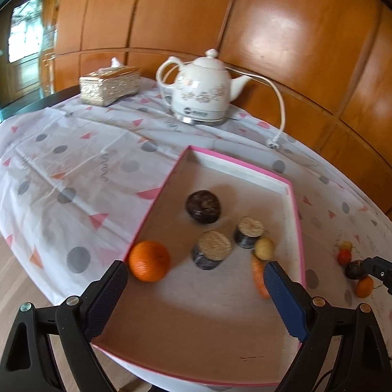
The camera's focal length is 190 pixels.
How far is the dark round fruit located at (204,207) from where the picture was taken, in millimeters? Leave out the unit.
214
Report the depth value at the gold tissue box located at (109,84). [millimeters] Leave out the unit.
403
quick check: the carrot located at (258,279) or the patterned cloth located at (76,169) closer to cam?
carrot
I need to know which of the white kettle located at (202,91) and the small yellow fruit located at (265,248) is farther from the camera.
white kettle
depth from camera for the pink-rimmed tray located at (154,208)
[millimeters] Leave out the unit.
207
Please tell me the depth of the surface at (86,275) as seen from the camera. [millimeters] Leave out the unit.
151
